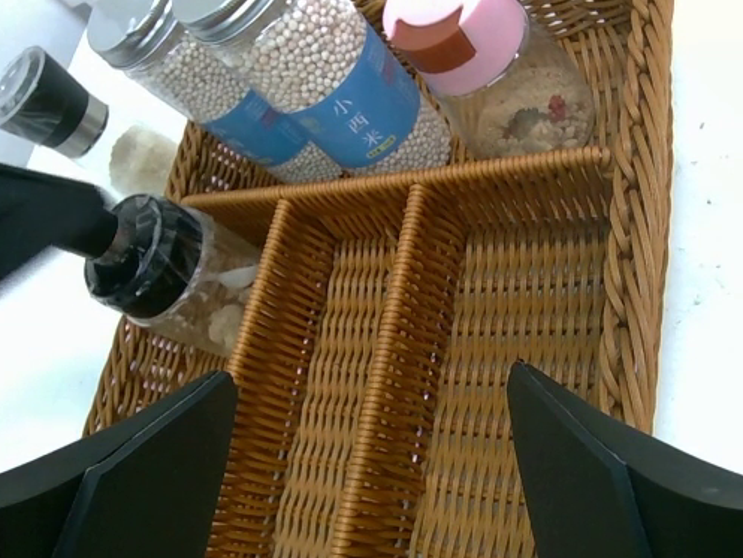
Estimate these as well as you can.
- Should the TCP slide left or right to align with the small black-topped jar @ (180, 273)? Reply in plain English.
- Left, no doubt.
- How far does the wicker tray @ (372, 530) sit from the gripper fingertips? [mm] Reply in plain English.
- The wicker tray @ (372, 530) is 117 millimeters away.
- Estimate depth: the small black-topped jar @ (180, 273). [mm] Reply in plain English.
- It's about 273 millimeters away.
